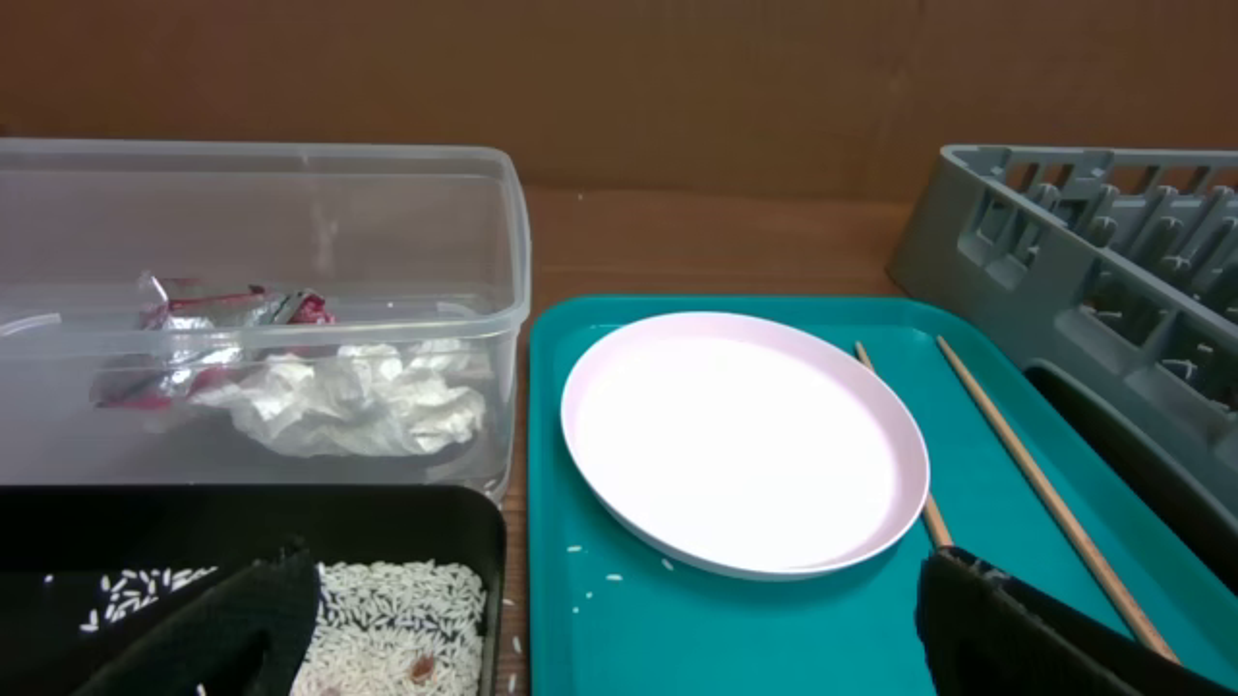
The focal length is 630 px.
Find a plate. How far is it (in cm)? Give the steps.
Pixel: (745, 443)
Opposite edges: (563, 402), (925, 492)
Apparent size = sqrt((925 - 563)^2 + (492 - 402)^2) = 373 px
True size: about 18.2 cm
Depth = focal length * true size / apparent size = 630 * 18.2 / 373 = 30.7 cm
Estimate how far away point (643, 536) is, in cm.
27.1
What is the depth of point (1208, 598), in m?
0.28
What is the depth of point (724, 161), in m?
0.60
